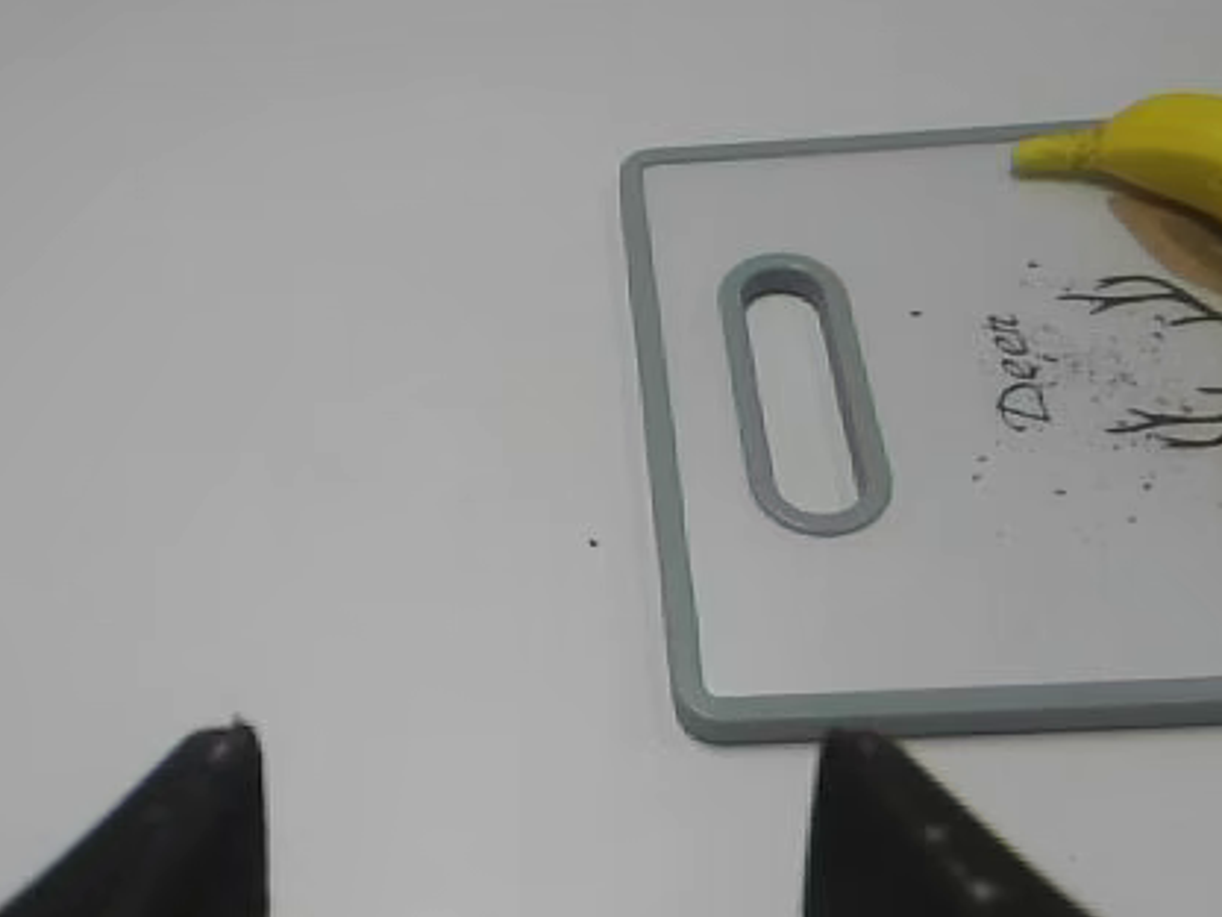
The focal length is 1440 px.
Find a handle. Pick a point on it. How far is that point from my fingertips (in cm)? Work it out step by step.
Where the fingertips would meet: at (537, 845), depth ≈ 12.0 cm
Handle: at (768, 277), depth ≈ 46.6 cm
Forward = object depth − fingertip depth = 46.6 − 12.0 = 34.6 cm
Right of the fingertips ≈ 8.1 cm
Down from the fingertips ≈ -9.0 cm
Straight-line distance = √(forward² + right² + down²) = √(34.6² + 8.1² + (-9.0)²) = 36.7 cm
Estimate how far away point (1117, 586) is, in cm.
38.4
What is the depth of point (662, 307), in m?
0.460
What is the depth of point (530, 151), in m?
0.520
